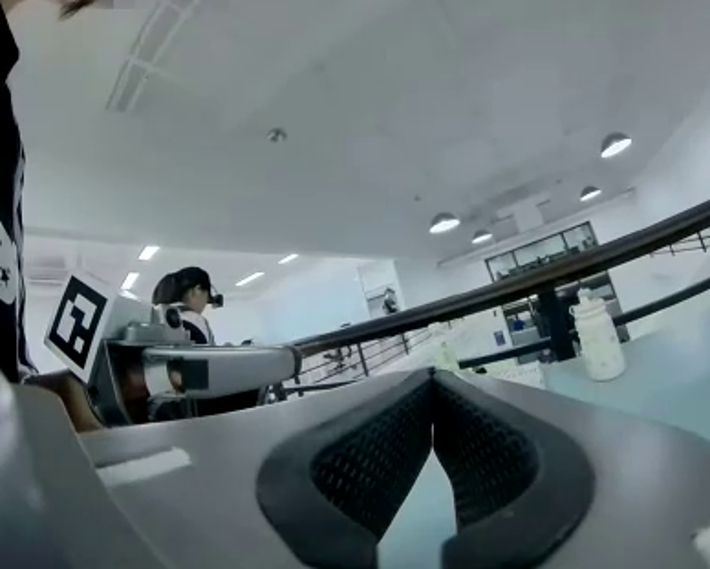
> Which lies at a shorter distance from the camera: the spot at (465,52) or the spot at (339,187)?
the spot at (465,52)
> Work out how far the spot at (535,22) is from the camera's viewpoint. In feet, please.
around 5.6 ft
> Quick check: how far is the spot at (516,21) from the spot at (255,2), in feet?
around 8.5 ft
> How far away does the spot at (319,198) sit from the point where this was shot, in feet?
around 13.7 ft
